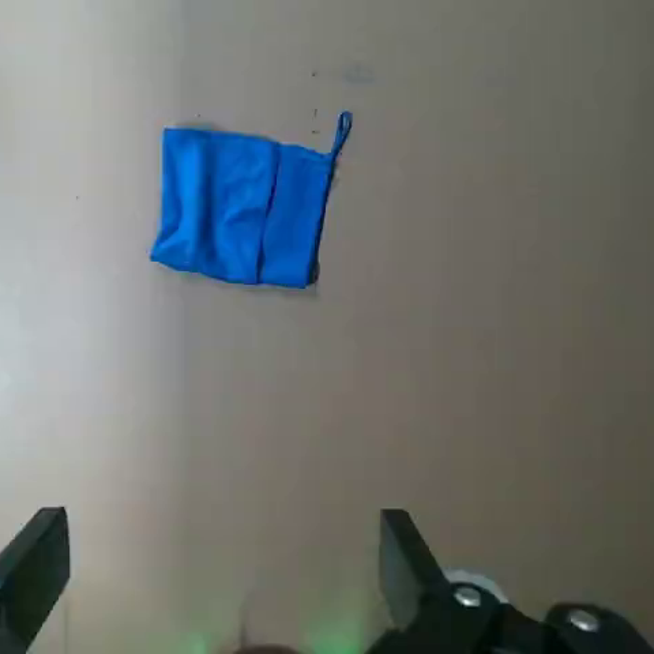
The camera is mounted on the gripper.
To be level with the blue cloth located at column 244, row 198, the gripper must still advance 0.412m.
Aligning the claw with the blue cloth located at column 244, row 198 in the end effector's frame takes 0.006m left and 0.144m up.
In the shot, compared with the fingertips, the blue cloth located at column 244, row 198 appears higher.
